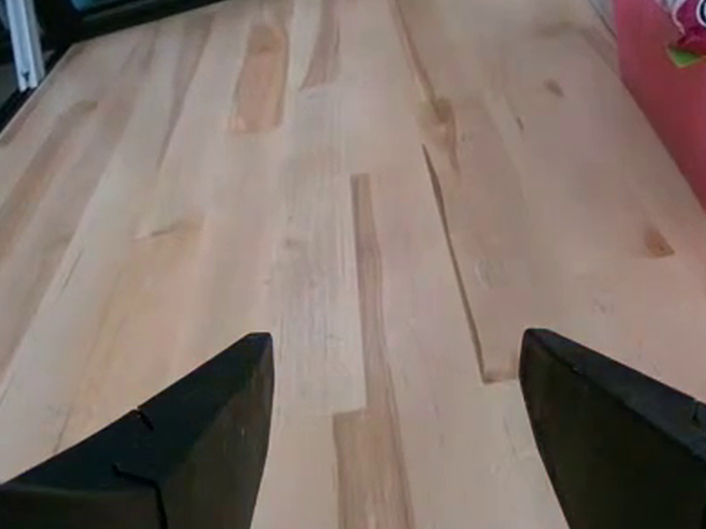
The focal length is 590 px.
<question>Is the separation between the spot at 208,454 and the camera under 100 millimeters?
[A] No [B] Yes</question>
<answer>B</answer>
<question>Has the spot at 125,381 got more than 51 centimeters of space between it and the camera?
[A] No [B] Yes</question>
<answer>A</answer>
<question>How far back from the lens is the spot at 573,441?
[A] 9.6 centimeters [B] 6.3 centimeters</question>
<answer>A</answer>
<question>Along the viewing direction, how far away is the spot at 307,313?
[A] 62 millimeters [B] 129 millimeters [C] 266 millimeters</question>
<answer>C</answer>
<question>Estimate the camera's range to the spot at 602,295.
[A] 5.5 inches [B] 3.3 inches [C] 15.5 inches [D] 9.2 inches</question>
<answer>D</answer>
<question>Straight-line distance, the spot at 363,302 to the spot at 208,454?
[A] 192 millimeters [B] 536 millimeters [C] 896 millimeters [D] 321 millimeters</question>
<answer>A</answer>
